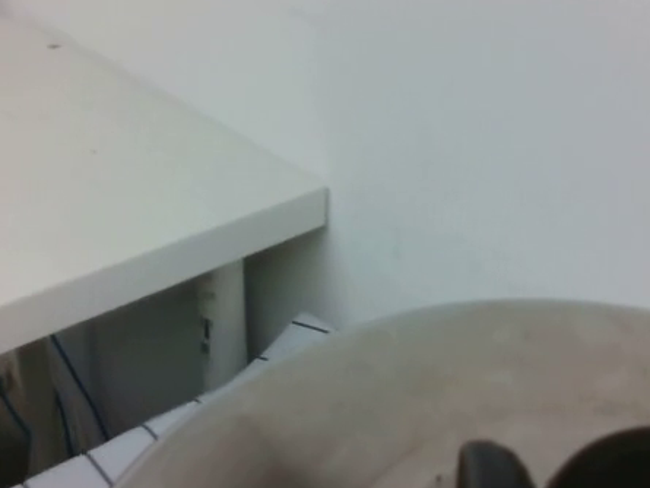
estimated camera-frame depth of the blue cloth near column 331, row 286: not found
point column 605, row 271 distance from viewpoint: 47.8 centimeters
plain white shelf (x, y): column 13, row 206
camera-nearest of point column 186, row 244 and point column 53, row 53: point column 186, row 244
